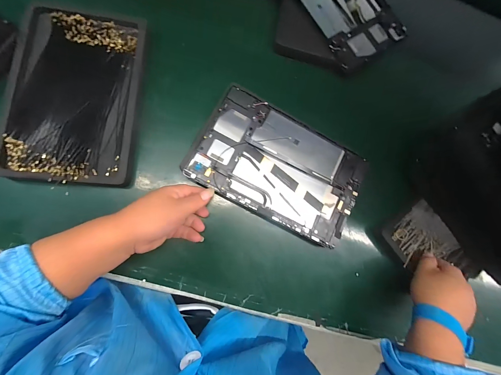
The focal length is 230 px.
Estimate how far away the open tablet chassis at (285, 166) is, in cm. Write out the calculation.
Edges: (204, 126), (351, 212)
Real size ≈ 24.9 cm
Apparent size = √((351 - 204)² + (212 - 126)²) = 170 px
Depth = focal length × real size / apparent size = 230 × 24.9 / 170 = 33.7 cm
